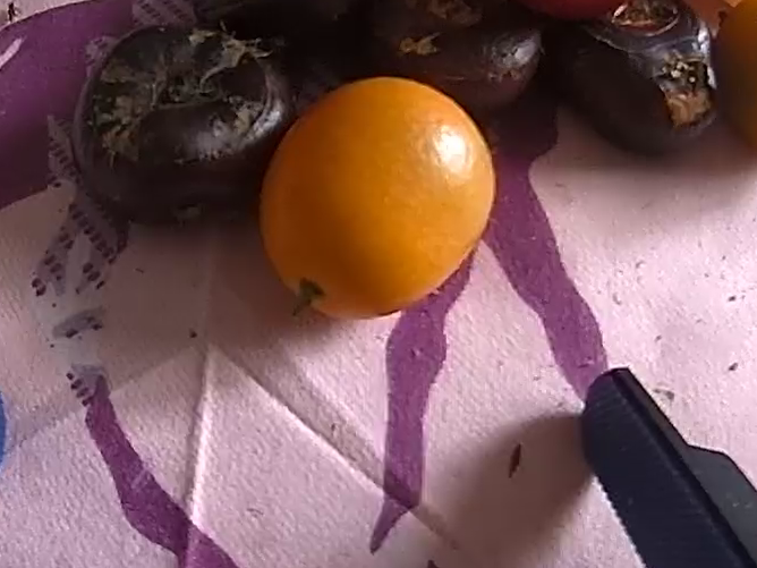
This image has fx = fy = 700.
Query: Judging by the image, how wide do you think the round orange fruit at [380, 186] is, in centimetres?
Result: 3.9 cm
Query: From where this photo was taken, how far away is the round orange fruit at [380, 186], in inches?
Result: 3.9 in
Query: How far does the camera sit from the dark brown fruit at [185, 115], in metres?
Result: 0.120 m
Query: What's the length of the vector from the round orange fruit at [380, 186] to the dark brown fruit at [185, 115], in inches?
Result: 1.5 in
